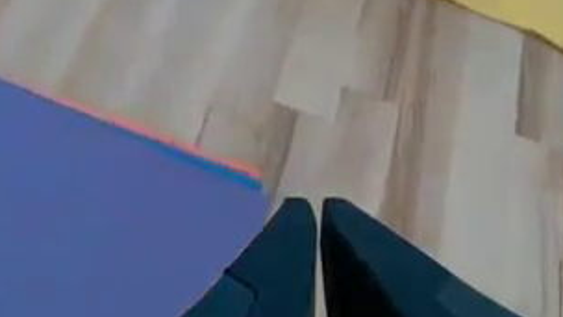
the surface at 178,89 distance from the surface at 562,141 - 28.6 cm
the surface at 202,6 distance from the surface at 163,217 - 15.7 cm
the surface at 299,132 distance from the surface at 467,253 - 13.4 cm
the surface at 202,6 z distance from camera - 41.8 cm
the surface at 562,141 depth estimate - 45.3 cm
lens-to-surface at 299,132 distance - 39.8 cm
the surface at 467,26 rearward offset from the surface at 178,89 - 8.9 cm
